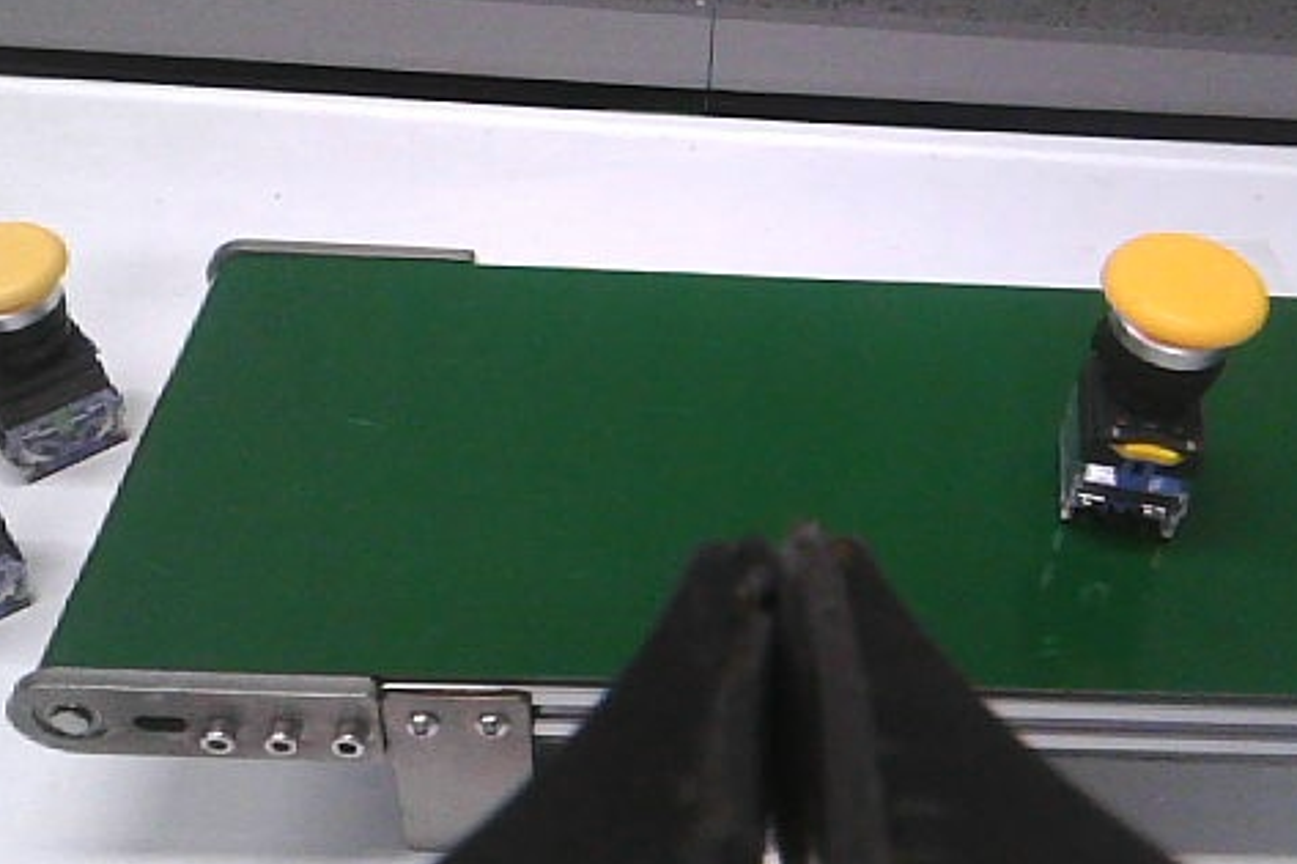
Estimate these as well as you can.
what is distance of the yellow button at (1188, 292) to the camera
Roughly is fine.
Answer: About 33 centimeters from the camera.
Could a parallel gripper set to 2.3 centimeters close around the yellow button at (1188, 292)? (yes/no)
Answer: no
